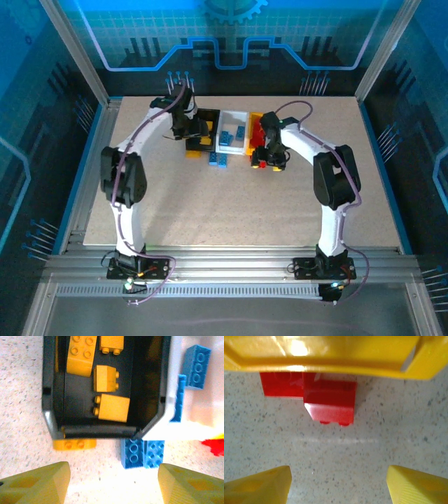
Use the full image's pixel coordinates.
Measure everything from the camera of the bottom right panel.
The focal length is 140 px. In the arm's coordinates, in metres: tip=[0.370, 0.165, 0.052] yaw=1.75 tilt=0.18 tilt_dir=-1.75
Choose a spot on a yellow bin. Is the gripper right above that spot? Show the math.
Yellow bin: at (329, 353)
Spot straight below the gripper: (345, 441)
Offset right in the image ≈ -0.003 m
Offset up in the image ≈ 0.073 m
Image right, in the arm's axes = (cos(yaw), sin(yaw)) = (cos(1.75), sin(1.75)) = (-0.178, 0.984)
Image up, in the arm's axes = (-sin(yaw), cos(yaw)) = (-0.984, -0.178)
Move = offset right × image right + offset up × image up = -0.003 × (-0.178, 0.984) + 0.073 × (-0.984, -0.178) = (-0.071, -0.016) m
Target = tip + move = (0.370, 0.165) + (-0.071, -0.016) = (0.299, 0.149) m
Length of the move = √((-0.071)² + (-0.016)²) = 0.073 m
Lined up (within 0.02 m)? 0.073 ≥ 0.02, so no
